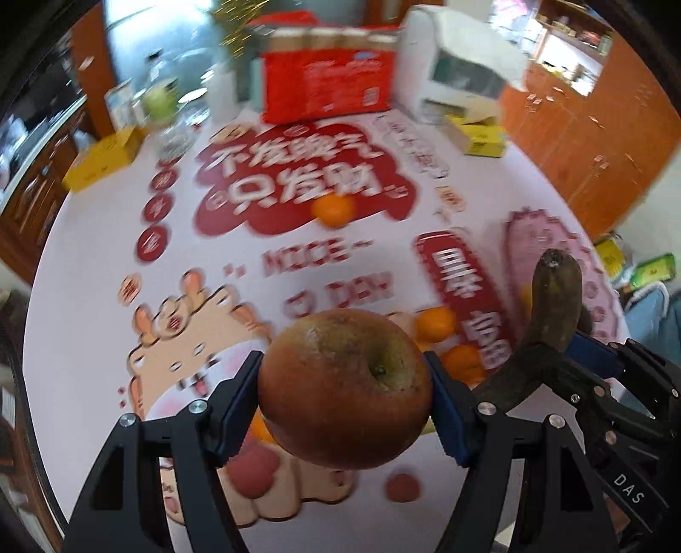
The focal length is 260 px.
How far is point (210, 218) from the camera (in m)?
0.302
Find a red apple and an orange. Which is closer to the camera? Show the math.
Red apple: at (346, 386), depth ≈ 7.5 cm
Orange: at (334, 210), depth ≈ 28.8 cm
Comparison: 7.5 < 28.8
Closer: red apple
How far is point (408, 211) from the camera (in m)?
0.344
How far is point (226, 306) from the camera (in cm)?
25.3
